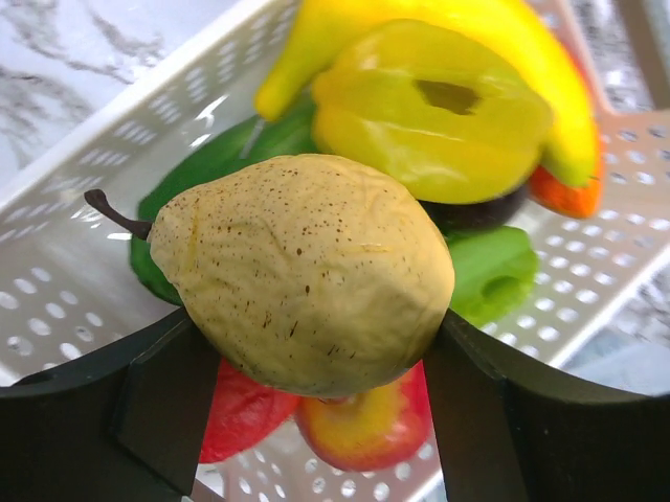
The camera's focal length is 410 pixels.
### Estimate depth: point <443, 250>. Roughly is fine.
11 centimeters.

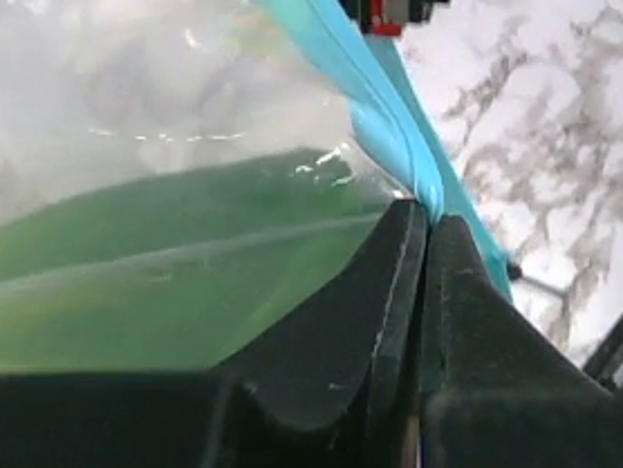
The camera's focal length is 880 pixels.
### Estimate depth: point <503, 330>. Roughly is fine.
9 centimeters.

